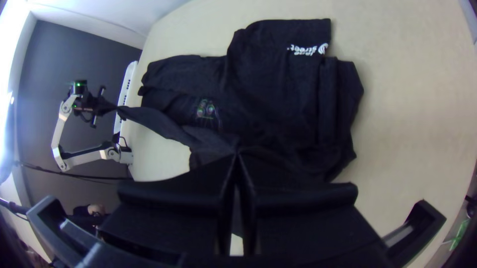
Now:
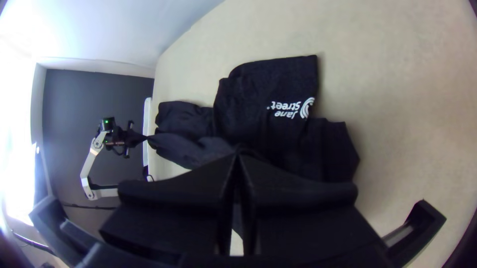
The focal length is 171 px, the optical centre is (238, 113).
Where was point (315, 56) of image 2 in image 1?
[329, 19]
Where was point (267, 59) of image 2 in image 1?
[285, 19]
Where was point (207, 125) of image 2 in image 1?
[217, 68]
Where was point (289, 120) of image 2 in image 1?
[307, 58]
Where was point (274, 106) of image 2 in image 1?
[293, 48]
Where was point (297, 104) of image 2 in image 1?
[314, 48]
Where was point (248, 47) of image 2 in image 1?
[267, 10]
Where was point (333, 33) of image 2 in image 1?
[344, 8]
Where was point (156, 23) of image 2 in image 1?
out of view
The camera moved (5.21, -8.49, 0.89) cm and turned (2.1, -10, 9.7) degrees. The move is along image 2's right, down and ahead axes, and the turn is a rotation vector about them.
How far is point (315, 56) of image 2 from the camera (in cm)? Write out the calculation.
In image 1: (329, 19)
Lens distortion: too large to triangulate
Depth ≈ 16.0 cm
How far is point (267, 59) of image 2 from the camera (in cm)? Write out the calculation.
In image 1: (285, 19)
Lens distortion: too large to triangulate
Depth ≈ 22.1 cm
